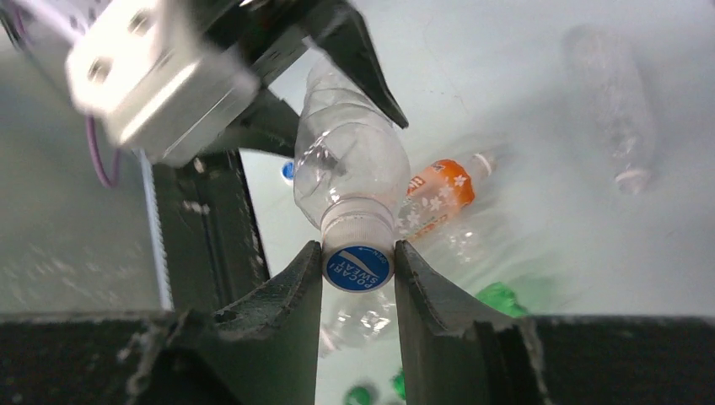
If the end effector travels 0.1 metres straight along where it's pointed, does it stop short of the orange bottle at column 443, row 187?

yes

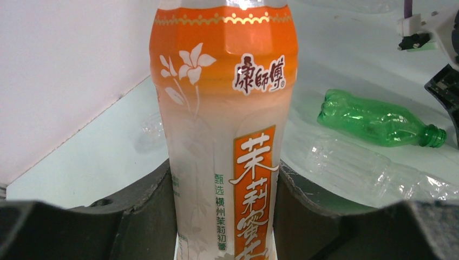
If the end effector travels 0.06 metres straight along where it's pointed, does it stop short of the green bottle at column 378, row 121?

yes

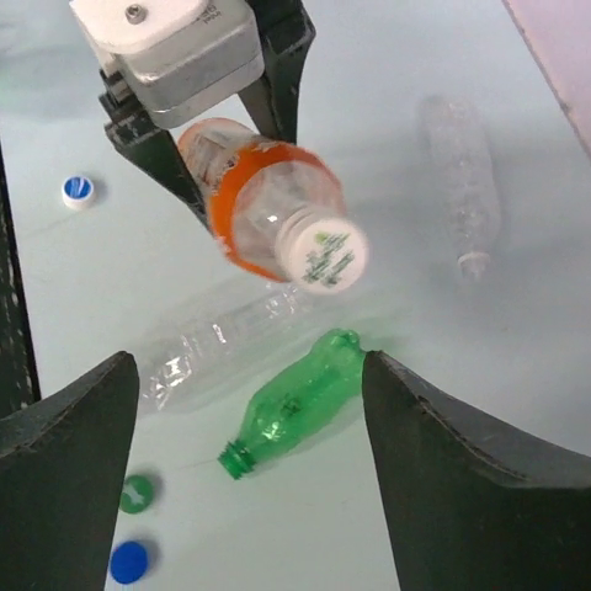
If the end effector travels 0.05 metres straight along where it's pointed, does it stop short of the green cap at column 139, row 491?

yes

